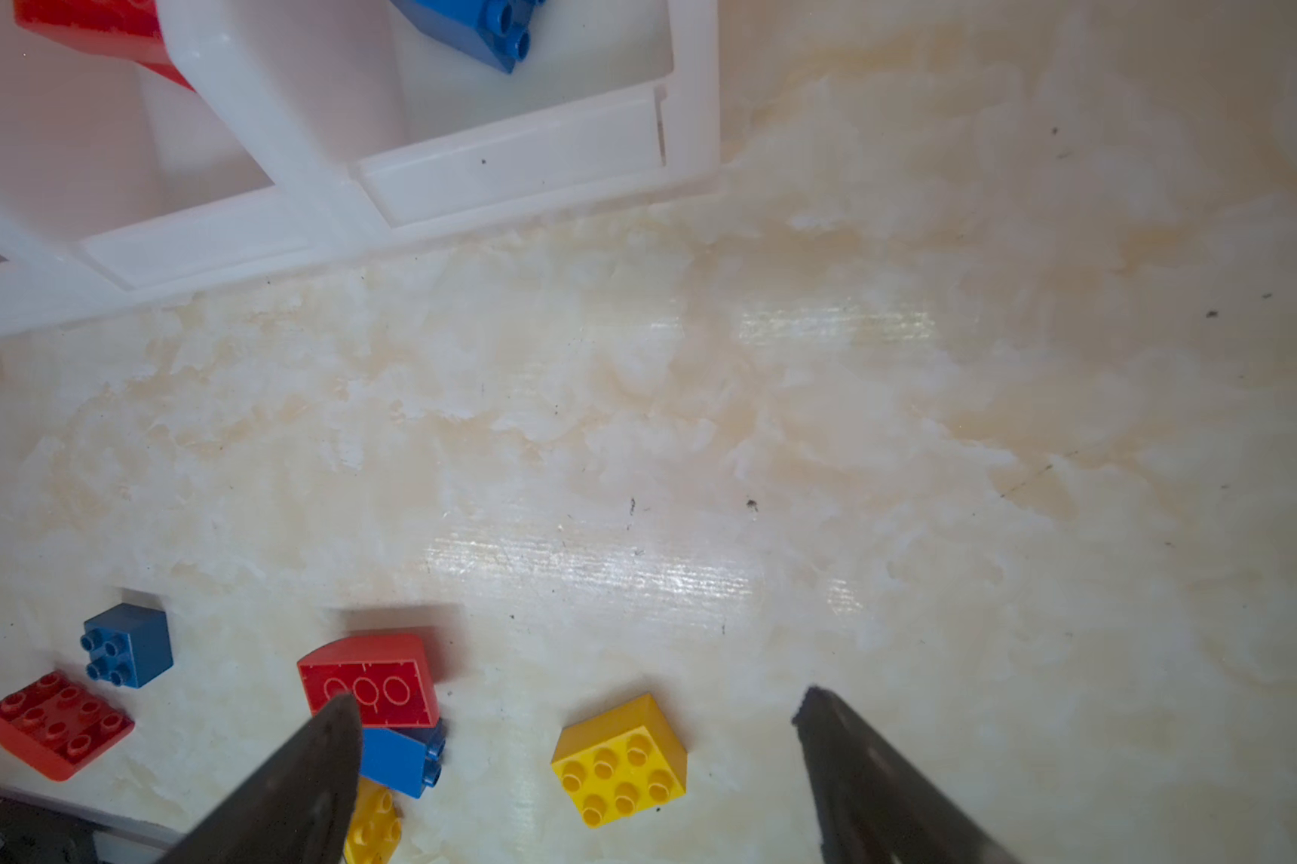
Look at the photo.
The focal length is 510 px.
<question>Checking: how far is the blue square plastic brick at (128, 638) from my camera right now? Tell me briefly.</question>
<answer>Somewhere near 0.263 meters.</answer>
<question>How long is the yellow lego at (620, 758), as best you can tell? Tell me briefly.</question>
<answer>About 0.051 meters, I think.</answer>
<question>Of the yellow lego at (620, 758) and the long red plastic brick at (53, 724), which has the smaller depth? Tell me briefly.</question>
<answer>The yellow lego sits closer.</answer>
